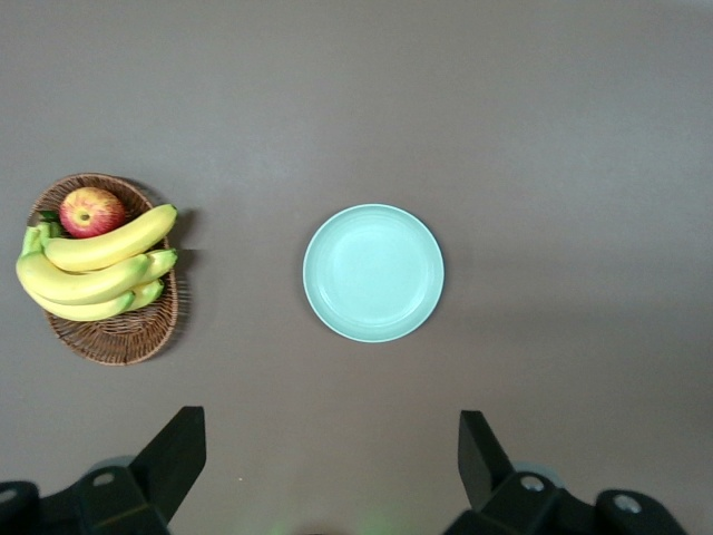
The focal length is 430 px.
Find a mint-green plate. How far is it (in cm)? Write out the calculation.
Location: (372, 275)
Edge pixels: (303, 273), (443, 273)
Span in the image = 443 − 303 = 140 px
Actual span ≈ 20.0 cm
Depth = focal length × actual span ÷ span in the image = 430 × 20.0 ÷ 140 = 61.4 cm
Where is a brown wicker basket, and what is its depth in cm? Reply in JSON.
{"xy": [125, 339], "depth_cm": 65.2}
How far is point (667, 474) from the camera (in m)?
0.673
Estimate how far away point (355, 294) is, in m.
0.638
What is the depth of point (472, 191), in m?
0.615
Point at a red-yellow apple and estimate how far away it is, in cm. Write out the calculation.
Location: (90, 212)
Edge pixels: (84, 187), (98, 234)
Span in the image = √((98 − 84)² + (234 − 187)²) = 49 px
Actual span ≈ 6.4 cm
Depth = focal length × actual span ÷ span in the image = 430 × 6.4 ÷ 49 = 56.2 cm
